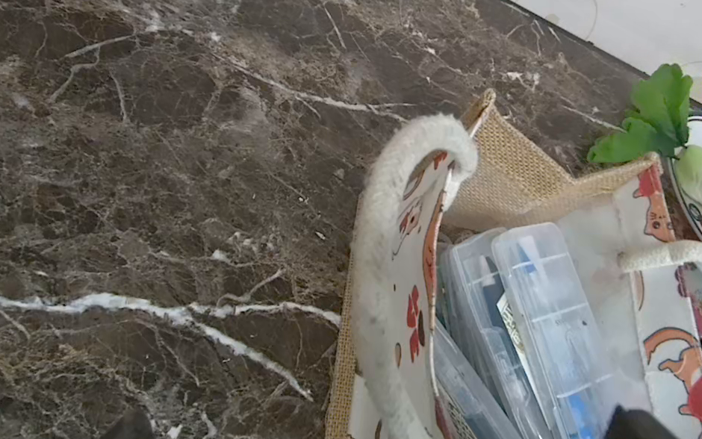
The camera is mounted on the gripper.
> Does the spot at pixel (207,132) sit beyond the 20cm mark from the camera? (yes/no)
yes
